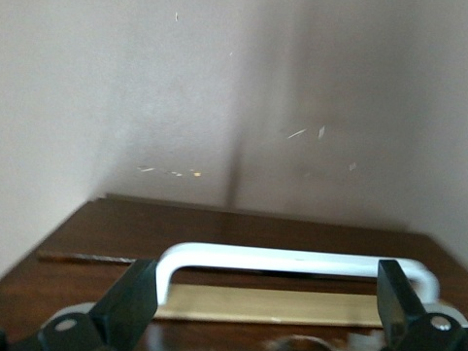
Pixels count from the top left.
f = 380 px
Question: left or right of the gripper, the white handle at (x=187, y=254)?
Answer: left

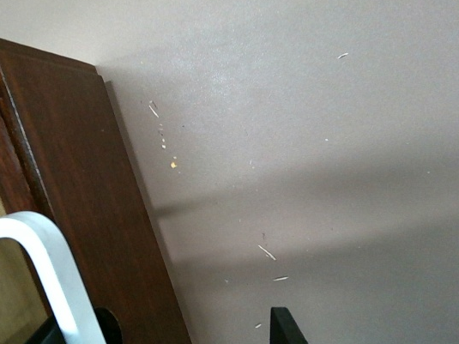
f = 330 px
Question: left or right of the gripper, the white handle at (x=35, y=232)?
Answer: left

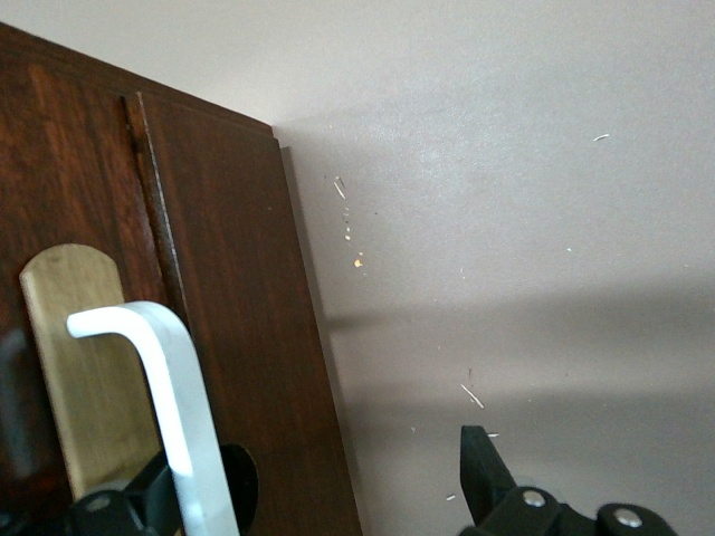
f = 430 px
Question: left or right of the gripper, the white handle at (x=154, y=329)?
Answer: left

